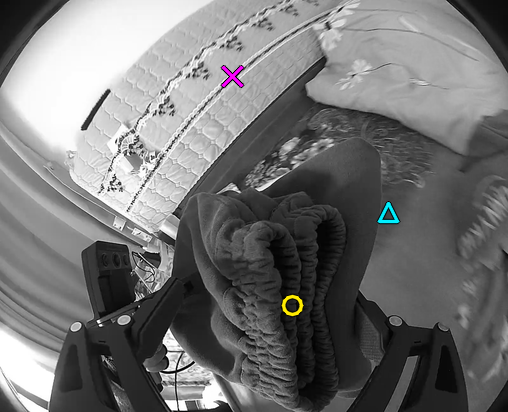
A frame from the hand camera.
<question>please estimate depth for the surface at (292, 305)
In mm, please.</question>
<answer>Around 83 mm.</answer>
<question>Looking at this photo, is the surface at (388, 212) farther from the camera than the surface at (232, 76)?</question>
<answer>no</answer>
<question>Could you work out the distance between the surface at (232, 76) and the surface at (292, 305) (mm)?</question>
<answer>I'd say 691 mm.</answer>
